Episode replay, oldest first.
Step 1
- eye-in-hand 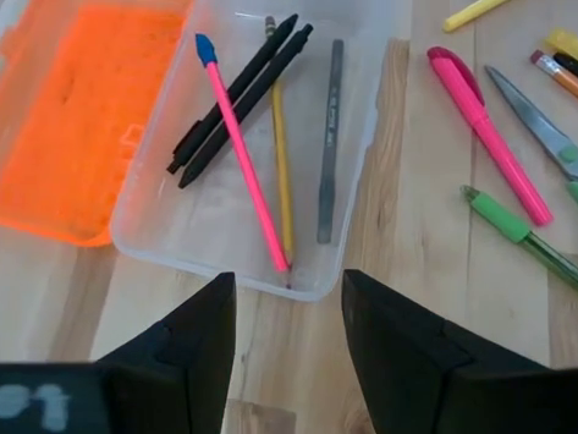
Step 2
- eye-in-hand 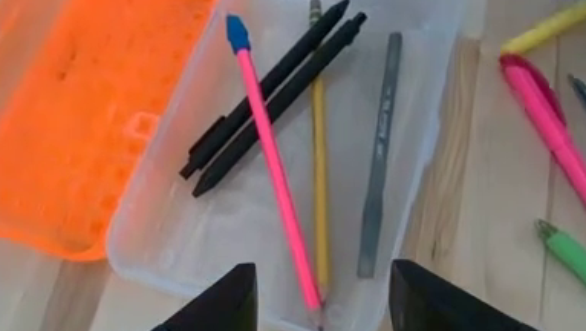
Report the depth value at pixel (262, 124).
10.5 inches
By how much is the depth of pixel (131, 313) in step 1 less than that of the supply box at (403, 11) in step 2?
2.7 inches
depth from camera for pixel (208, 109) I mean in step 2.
11.3 inches
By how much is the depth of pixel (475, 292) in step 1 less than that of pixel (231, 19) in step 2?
2.0 inches
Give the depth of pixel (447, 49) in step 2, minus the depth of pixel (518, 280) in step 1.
1.6 inches
